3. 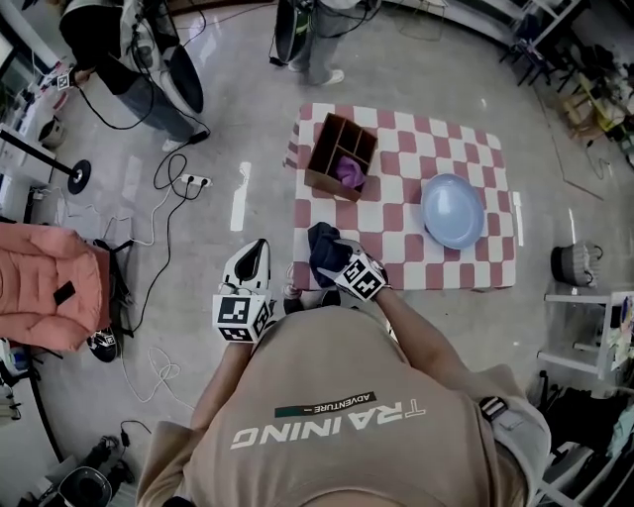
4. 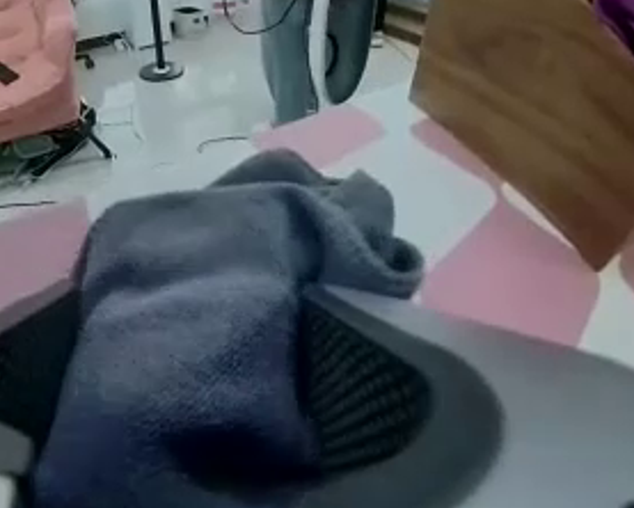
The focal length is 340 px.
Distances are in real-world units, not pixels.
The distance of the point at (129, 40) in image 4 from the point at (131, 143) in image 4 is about 1.33 m.
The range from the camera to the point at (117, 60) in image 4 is 1.80 m.
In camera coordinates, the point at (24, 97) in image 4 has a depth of 0.81 m.
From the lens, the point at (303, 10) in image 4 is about 0.93 m away.
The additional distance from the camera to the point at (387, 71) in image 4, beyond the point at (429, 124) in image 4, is 1.94 m.
